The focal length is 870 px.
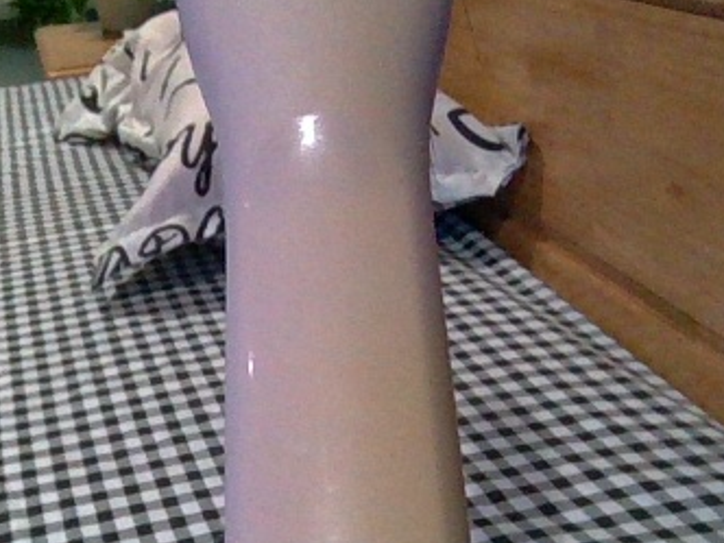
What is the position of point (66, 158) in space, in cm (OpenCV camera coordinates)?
(-39.3, -15.2, 114.1)

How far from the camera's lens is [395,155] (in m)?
0.098

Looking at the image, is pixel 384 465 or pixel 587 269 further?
pixel 587 269

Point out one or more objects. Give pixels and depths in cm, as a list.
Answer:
- pale brush handle (334, 280): 8.9 cm

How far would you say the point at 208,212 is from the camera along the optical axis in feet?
2.565

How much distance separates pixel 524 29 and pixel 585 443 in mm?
390

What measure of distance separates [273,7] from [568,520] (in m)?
0.471

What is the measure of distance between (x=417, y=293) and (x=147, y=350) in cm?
63.9

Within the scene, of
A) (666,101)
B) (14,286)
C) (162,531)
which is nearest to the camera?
(162,531)

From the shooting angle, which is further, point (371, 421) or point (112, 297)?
point (112, 297)

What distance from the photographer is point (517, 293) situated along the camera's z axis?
790 millimetres

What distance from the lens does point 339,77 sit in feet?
0.326

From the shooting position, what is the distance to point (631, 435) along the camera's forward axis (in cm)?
59.8

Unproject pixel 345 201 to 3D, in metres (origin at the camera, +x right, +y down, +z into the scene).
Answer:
(-0.002, -0.007, 0.093)

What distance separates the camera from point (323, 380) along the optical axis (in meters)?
0.083

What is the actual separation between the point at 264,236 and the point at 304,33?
24 mm

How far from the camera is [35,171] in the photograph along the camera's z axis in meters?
1.099

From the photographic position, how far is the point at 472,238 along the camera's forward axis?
892 millimetres
